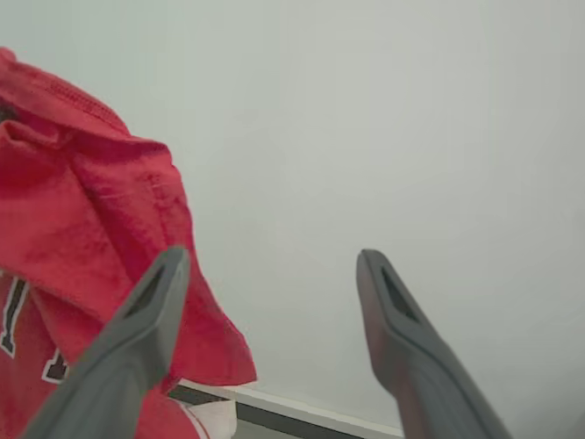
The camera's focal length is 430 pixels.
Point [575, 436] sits 55.5 cm from the camera.
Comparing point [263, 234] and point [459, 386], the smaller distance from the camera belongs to point [459, 386].
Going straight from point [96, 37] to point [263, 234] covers 41.2 cm.
